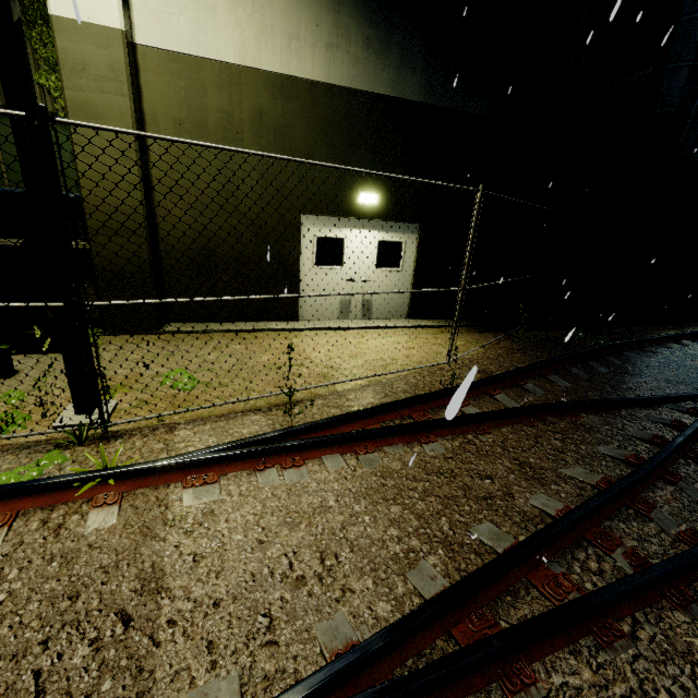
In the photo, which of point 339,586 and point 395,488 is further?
point 395,488

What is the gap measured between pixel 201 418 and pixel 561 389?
5368 millimetres

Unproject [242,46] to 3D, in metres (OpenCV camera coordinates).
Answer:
(-1.97, -5.60, 6.45)

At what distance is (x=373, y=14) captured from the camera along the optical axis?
6.91 m

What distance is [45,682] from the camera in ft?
5.90

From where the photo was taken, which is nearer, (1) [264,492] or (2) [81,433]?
(1) [264,492]

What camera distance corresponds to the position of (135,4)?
5836 mm

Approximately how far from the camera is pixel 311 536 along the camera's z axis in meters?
2.73

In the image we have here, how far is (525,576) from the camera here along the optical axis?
2.46 meters

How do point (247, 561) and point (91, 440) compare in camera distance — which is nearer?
point (247, 561)

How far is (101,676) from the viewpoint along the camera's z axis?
183 centimetres

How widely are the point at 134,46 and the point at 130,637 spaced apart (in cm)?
831

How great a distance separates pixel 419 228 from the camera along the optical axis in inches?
346

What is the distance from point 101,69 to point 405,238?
6.50 m

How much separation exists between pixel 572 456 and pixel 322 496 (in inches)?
113

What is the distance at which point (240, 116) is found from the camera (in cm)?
681

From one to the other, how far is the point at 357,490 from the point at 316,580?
0.93 m

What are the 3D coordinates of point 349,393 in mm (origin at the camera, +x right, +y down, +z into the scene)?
(8, 657, 5191)

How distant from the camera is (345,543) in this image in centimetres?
269

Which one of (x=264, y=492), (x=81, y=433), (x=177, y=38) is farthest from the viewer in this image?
(x=177, y=38)

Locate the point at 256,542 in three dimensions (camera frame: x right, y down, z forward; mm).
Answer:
(-695, 1460, 2633)

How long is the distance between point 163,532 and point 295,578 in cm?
109

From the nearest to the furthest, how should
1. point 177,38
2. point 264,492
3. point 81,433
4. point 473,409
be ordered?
point 264,492 → point 81,433 → point 473,409 → point 177,38
